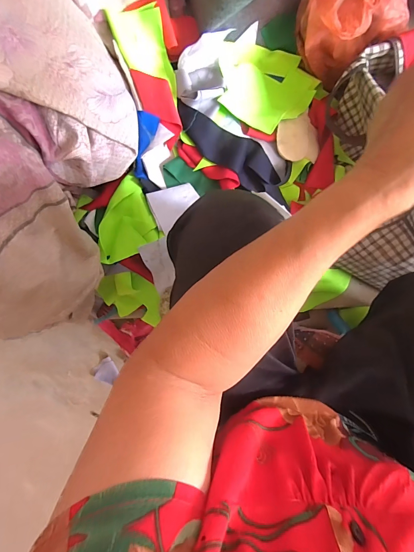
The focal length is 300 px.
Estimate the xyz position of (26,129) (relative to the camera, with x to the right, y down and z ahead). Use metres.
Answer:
(-0.223, -0.184, 0.383)

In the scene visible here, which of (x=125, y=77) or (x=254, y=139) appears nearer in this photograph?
(x=125, y=77)

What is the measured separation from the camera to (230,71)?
0.531 m

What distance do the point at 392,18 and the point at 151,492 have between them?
2.540 feet

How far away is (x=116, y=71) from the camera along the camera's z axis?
0.485m

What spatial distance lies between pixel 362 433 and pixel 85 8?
72.5cm

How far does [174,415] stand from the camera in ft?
0.667

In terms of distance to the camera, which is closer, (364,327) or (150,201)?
(364,327)

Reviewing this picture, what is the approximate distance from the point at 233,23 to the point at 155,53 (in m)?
0.159

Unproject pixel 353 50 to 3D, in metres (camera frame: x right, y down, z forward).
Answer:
(0.283, -0.436, 0.555)

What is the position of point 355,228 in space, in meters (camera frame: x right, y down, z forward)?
(0.090, -0.029, 0.177)

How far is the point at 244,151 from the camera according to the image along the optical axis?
55.1cm

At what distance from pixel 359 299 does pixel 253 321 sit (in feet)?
1.823

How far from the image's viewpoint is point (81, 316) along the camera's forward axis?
1.870 feet

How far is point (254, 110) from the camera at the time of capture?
1.803 ft

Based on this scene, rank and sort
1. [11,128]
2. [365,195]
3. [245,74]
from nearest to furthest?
[365,195], [11,128], [245,74]

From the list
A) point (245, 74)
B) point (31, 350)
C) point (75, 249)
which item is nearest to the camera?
point (75, 249)

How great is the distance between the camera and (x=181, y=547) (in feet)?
0.514

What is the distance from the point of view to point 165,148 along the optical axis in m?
0.559

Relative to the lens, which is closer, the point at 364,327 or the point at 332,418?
the point at 332,418

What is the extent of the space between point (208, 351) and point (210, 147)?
1.428 feet

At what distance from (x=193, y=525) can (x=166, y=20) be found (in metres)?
0.654

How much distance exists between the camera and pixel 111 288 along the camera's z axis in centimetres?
62.7
